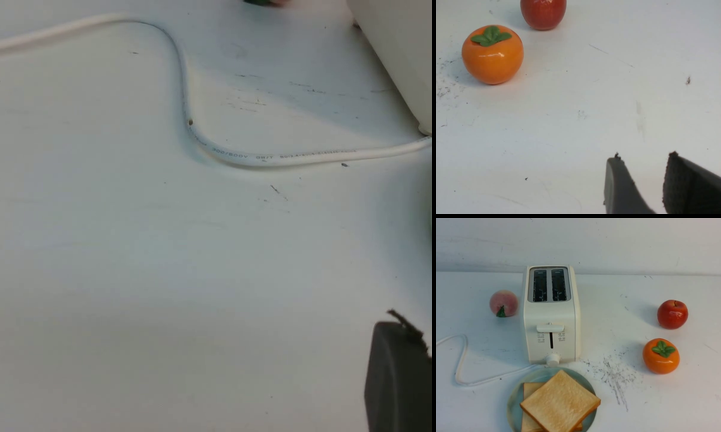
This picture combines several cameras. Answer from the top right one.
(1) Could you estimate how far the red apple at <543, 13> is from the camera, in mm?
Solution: 444 mm.
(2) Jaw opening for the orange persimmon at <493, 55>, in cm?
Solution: 8.1 cm.
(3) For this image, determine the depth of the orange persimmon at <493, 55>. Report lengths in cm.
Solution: 33.4 cm.
